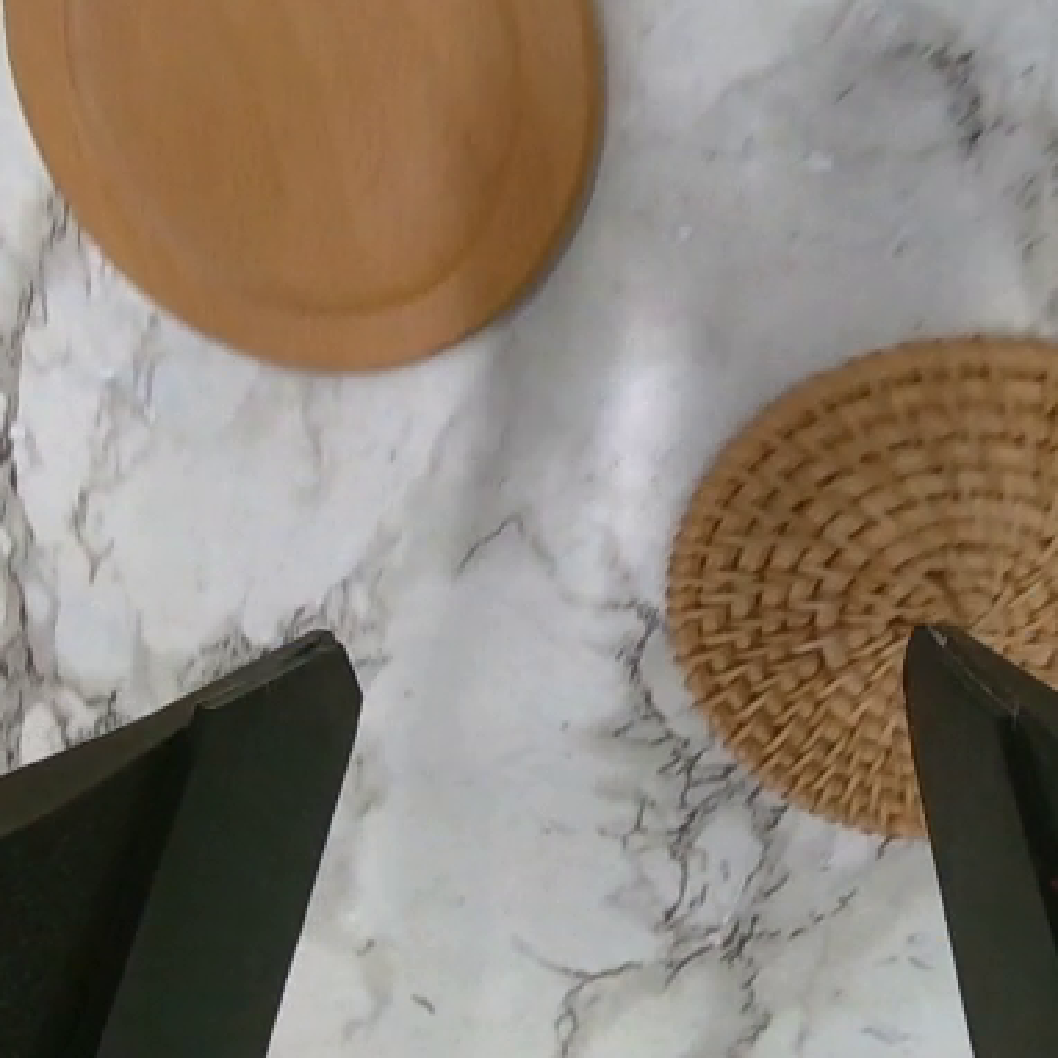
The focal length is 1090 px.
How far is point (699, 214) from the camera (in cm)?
16.6
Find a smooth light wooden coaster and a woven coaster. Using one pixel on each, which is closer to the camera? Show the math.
Smooth light wooden coaster: pixel (297, 90), depth ≈ 15.9 cm
Woven coaster: pixel (976, 574), depth ≈ 18.0 cm
Comparison: 15.9 < 18.0
Closer to the camera: smooth light wooden coaster
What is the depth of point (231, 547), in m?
0.202
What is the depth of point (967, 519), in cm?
17.6
